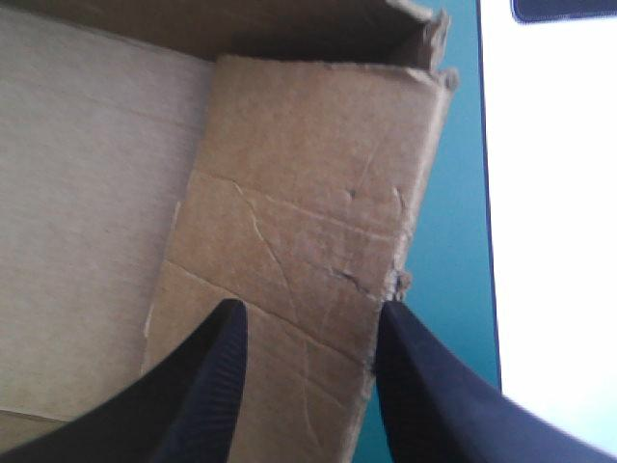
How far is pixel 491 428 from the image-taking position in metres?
0.068

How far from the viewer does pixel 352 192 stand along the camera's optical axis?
0.132m

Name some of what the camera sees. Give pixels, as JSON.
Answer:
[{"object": "small ragged tear", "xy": [397, 282]}]

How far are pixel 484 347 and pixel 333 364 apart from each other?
0.162 metres

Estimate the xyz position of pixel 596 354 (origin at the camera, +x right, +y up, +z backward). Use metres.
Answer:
(0.163, -0.082, -0.271)

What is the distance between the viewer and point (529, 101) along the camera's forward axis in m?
0.251

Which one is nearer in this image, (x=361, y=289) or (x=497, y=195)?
(x=361, y=289)

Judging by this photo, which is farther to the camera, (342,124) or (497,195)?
(497,195)

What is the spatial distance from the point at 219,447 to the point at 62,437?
38 millimetres

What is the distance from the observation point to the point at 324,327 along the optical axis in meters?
0.132

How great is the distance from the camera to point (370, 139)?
130 millimetres

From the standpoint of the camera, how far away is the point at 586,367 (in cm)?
27.1

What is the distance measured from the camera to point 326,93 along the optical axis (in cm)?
14.1

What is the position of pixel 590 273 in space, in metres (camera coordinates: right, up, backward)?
(0.156, -0.036, -0.265)

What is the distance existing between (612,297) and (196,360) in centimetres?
26.4

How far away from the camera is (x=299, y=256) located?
139mm

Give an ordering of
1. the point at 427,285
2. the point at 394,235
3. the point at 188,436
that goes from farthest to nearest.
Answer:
1. the point at 427,285
2. the point at 394,235
3. the point at 188,436

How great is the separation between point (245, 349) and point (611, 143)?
0.785ft
